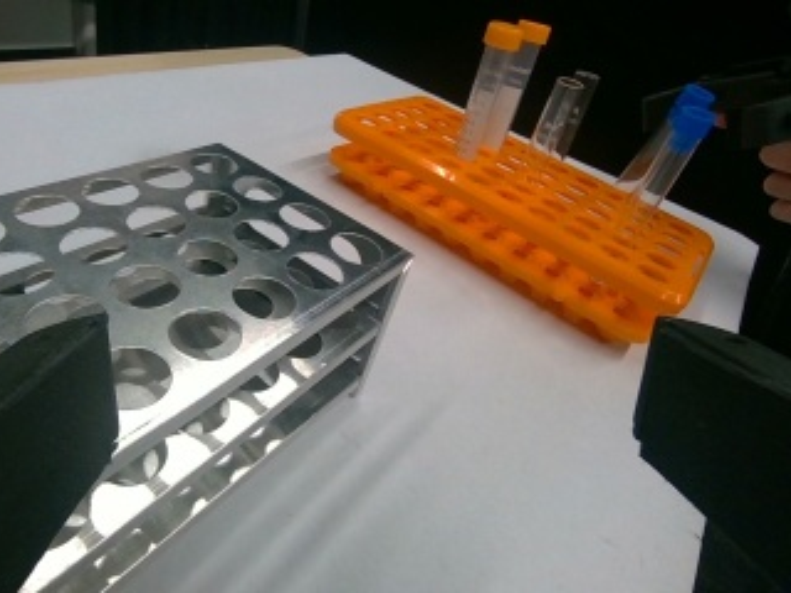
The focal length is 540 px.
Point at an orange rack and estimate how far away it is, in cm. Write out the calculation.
Pixel: (517, 208)
Edge pixels: (334, 122), (686, 303)
Size in the image = √((686 - 334)² + (303 - 122)²) = 396 px
Actual size ≈ 23.6 cm
Distance from the camera = focal length · actual size / size in the image = 540 · 23.6 / 396 = 32.2 cm
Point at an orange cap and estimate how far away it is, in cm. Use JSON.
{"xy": [503, 38], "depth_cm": 30.4}
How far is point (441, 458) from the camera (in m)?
0.220
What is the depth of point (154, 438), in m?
0.117
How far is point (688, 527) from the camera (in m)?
0.223
